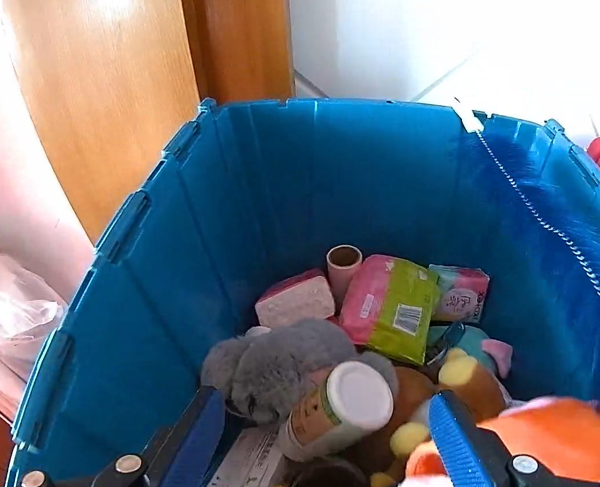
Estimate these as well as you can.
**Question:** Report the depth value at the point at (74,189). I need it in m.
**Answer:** 0.511 m

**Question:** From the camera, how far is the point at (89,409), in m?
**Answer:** 0.147 m

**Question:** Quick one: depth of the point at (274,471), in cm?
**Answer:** 22.9 cm

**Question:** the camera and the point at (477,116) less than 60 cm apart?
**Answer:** Yes

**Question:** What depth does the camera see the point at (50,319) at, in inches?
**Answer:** 26.1 in

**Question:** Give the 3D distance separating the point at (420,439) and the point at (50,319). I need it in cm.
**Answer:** 81.0 cm

